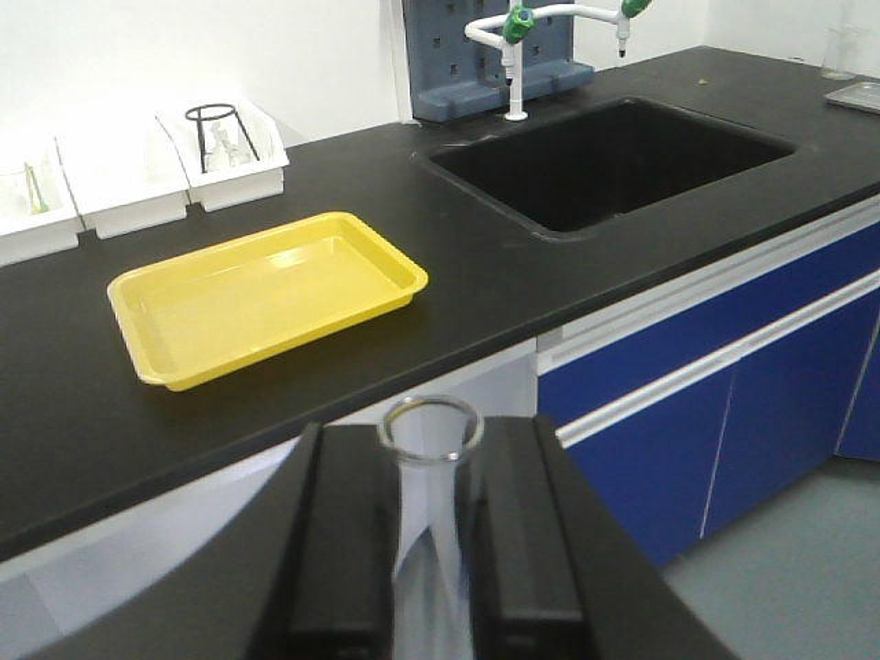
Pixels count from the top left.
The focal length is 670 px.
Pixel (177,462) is 0.000 metres above the countertop.
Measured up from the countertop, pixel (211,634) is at 0.387 metres.
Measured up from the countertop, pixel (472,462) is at 0.371 metres.
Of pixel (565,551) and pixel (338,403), pixel (565,551) is higher.
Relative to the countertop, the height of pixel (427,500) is 0.365 metres.
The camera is 0.449 metres above the countertop.
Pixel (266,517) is 0.377 metres above the countertop.
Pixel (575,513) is 0.373 metres above the countertop.
